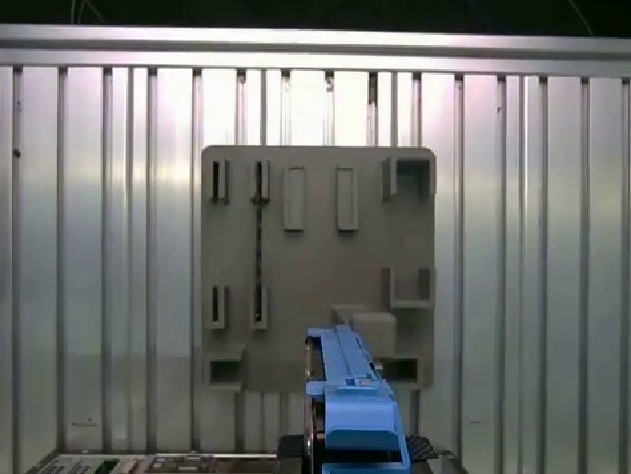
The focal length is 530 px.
Q1. Is point (314, 456) nearer the camera than point (487, 16), or is it the reverse?
A1. point (314, 456)

Q2. Checking: how far is point (546, 128) from my camera right now?
A2. 49.6 cm

Q3. I'd like the distance from the camera to point (594, 97).
A3. 49.7 cm

Q4. What distance separates point (192, 177) from the camera?
A4. 48.2 cm

Q5. Please verify whether the lens is less than 30 cm from point (404, 203). True or false?
A5. false

Q6. What depth does the camera see point (12, 76) at?
A6. 47.3 cm

